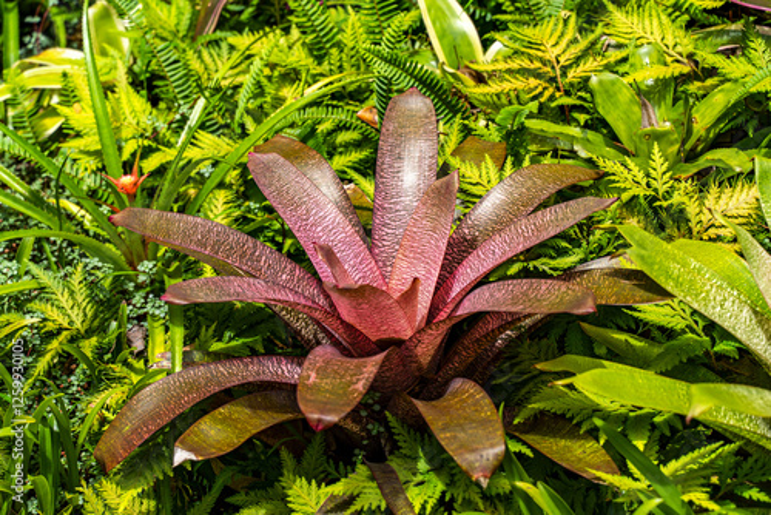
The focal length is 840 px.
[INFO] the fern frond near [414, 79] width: 4.2 cm.
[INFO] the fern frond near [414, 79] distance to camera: 127.9 cm.
